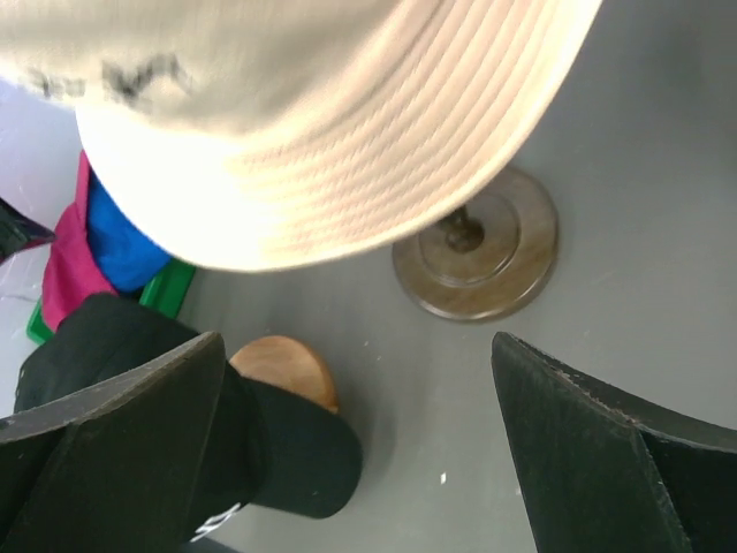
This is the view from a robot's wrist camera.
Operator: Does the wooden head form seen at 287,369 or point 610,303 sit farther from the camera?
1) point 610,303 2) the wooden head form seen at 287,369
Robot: 2) the wooden head form seen at 287,369
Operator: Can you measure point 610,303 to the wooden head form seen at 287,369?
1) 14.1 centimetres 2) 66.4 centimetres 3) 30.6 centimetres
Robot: 3) 30.6 centimetres
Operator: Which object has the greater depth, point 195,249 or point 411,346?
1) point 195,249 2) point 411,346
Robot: 2) point 411,346
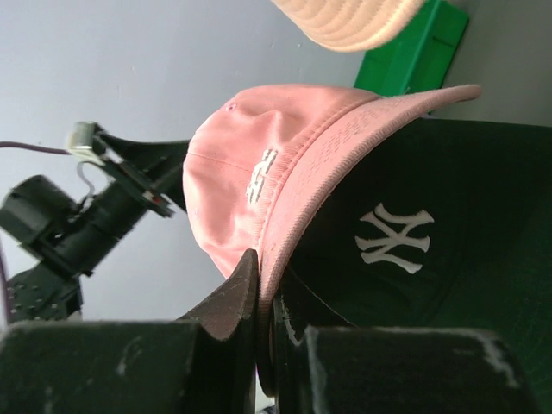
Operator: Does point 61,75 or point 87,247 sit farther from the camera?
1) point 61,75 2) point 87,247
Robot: 1) point 61,75
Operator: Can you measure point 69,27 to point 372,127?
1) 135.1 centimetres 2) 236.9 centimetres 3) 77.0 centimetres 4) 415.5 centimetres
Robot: 3) 77.0 centimetres
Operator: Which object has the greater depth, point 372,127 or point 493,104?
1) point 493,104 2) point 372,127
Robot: 1) point 493,104
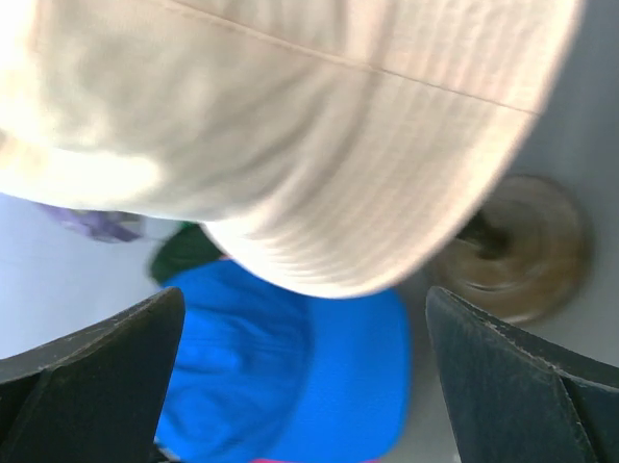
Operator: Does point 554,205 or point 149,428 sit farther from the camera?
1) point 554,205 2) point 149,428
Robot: 1) point 554,205
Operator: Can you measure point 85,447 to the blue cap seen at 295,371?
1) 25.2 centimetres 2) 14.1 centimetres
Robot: 1) 25.2 centimetres
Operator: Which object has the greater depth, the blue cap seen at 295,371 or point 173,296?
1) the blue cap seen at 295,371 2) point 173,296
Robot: 1) the blue cap seen at 295,371
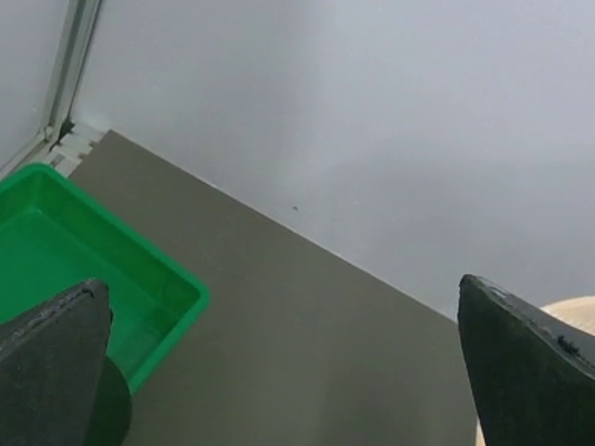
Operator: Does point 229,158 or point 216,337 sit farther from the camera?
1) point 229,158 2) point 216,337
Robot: 1) point 229,158
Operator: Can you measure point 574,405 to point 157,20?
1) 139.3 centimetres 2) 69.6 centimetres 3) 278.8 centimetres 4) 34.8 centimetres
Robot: 2) 69.6 centimetres
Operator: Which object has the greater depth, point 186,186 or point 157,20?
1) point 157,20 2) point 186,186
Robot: 2) point 186,186
